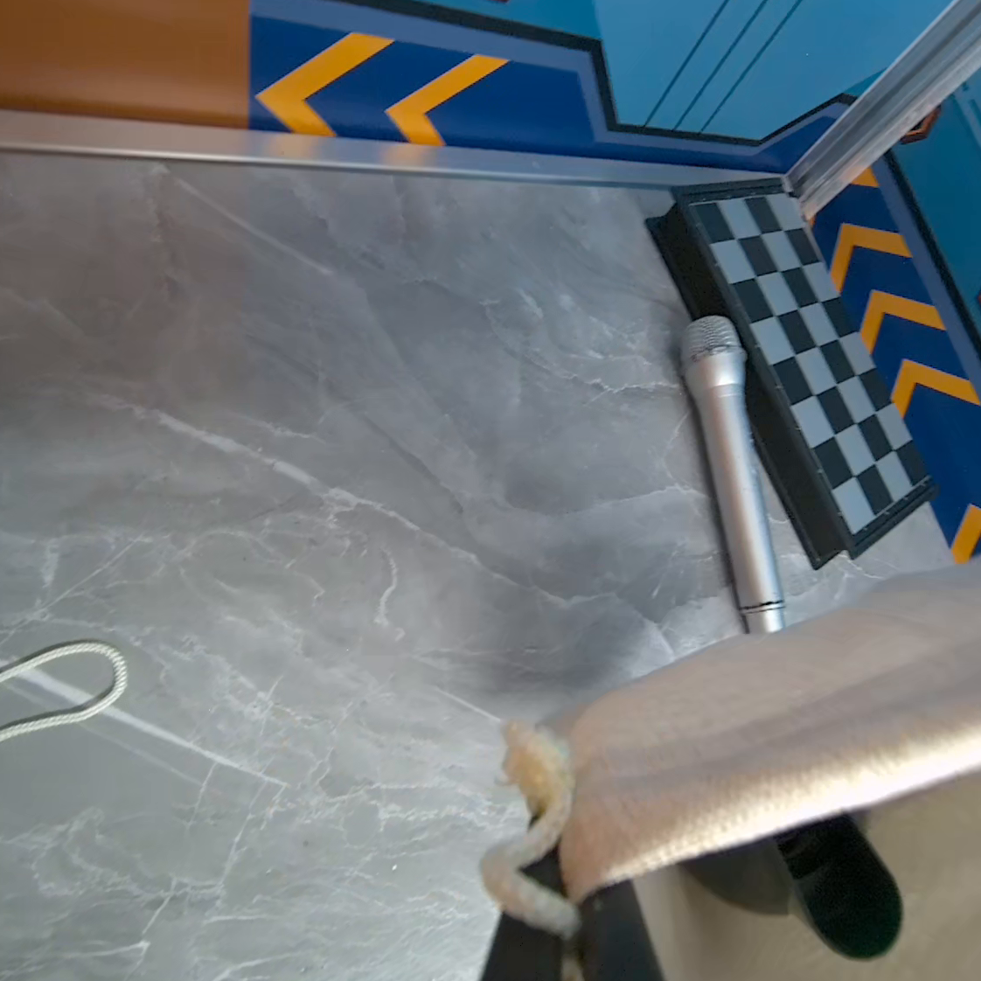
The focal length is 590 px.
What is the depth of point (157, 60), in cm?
32.8
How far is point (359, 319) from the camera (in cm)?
36.0
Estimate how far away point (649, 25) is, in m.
0.431
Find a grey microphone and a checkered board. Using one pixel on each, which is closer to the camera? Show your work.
Grey microphone: at (716, 364), depth ≈ 44.3 cm
Checkered board: at (845, 465), depth ≈ 48.8 cm
Depths: 44.3 < 48.8
Closer to the camera: grey microphone
